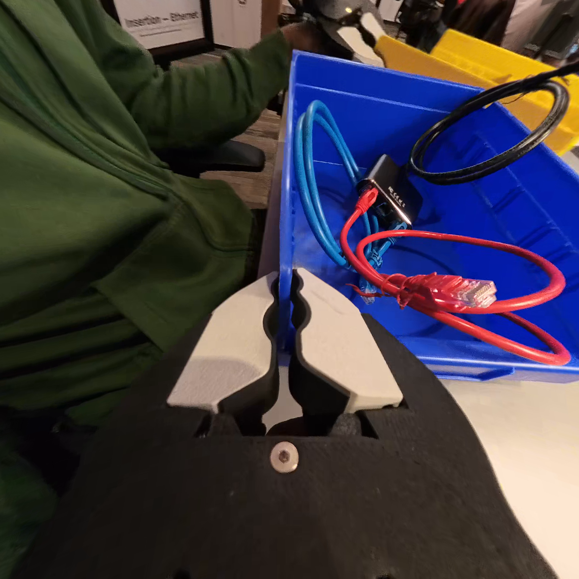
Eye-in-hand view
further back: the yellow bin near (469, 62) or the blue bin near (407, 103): yellow bin
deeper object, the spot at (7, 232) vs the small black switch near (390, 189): small black switch near (390, 189)
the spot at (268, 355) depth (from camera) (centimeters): 8
